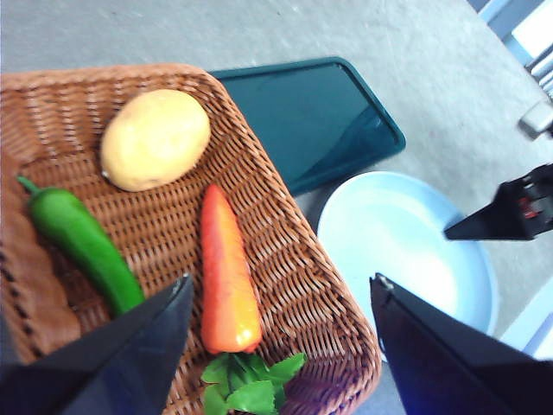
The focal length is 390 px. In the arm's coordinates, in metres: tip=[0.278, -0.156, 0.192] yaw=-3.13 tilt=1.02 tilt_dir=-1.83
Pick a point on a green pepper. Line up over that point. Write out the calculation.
Green pepper: pixel (82, 245)
Going straight down, the gripper lands at: (178, 386)
Error right in the image ≈ -0.078 m
Error up in the image ≈ 0.070 m
Image right, in the arm's axes = (cos(yaw), sin(yaw)) = (cos(-3.13), sin(-3.13)) = (-1.000, -0.012)
Image up, in the arm's axes = (-sin(yaw), cos(yaw)) = (0.012, -1.000)
Move = error right · image right + error up · image up = -0.078 · (-1.000, -0.012) + 0.070 · (0.012, -1.000) = (0.079, -0.069) m
Goal = tip + move = (0.278, -0.156) + (0.079, -0.069) = (0.357, -0.225) m
Length of the move = √(0.079² + (-0.069)²) = 0.105 m
Already lined up (within 0.02 m)? 0.105 ≥ 0.02, so no
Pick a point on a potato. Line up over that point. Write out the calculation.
Potato: pixel (155, 137)
Going straight down, the gripper lands at: (178, 386)
Error right in the image ≈ -0.051 m
Error up in the image ≈ 0.147 m
Image right, in the arm's axes = (cos(yaw), sin(yaw)) = (cos(-3.13), sin(-3.13)) = (-1.000, -0.012)
Image up, in the arm's axes = (-sin(yaw), cos(yaw)) = (0.012, -1.000)
Move = error right · image right + error up · image up = -0.051 · (-1.000, -0.012) + 0.147 · (0.012, -1.000) = (0.053, -0.146) m
Goal = tip + move = (0.278, -0.156) + (0.053, -0.146) = (0.331, -0.302) m
Length of the move = √(0.053² + (-0.146)²) = 0.155 m
Already lined up (within 0.02 m)? 0.155 ≥ 0.02, so no
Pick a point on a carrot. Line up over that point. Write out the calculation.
Carrot: pixel (228, 273)
Going straight down, the gripper lands at: (178, 386)
Error right in the image ≈ 0.017 m
Error up in the image ≈ 0.067 m
Image right, in the arm's axes = (cos(yaw), sin(yaw)) = (cos(-3.13), sin(-3.13)) = (-1.000, -0.012)
Image up, in the arm's axes = (-sin(yaw), cos(yaw)) = (0.012, -1.000)
Move = error right · image right + error up · image up = 0.017 · (-1.000, -0.012) + 0.067 · (0.012, -1.000) = (-0.016, -0.067) m
Goal = tip + move = (0.278, -0.156) + (-0.016, -0.067) = (0.262, -0.223) m
Length of the move = √((-0.016)² + (-0.067)²) = 0.069 m
Already lined up (within 0.02 m)? 0.069 ≥ 0.02, so no
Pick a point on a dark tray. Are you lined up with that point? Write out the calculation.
Dark tray: pixel (302, 116)
Going straight down, the gripper lands at: (178, 386)
Error right in the image ≈ 0.100 m
Error up in the image ≈ 0.298 m
Image right, in the arm's axes = (cos(yaw), sin(yaw)) = (cos(-3.13), sin(-3.13)) = (-1.000, -0.012)
Image up, in the arm's axes = (-sin(yaw), cos(yaw)) = (0.012, -1.000)
Move = error right · image right + error up · image up = 0.100 · (-1.000, -0.012) + 0.298 · (0.012, -1.000) = (-0.096, -0.299) m
Goal = tip + move = (0.278, -0.156) + (-0.096, -0.299) = (0.182, -0.455) m
Length of the move = √((-0.096)² + (-0.299)²) = 0.314 m
Lined up (within 0.02 m)? 0.314 ≥ 0.02, so no
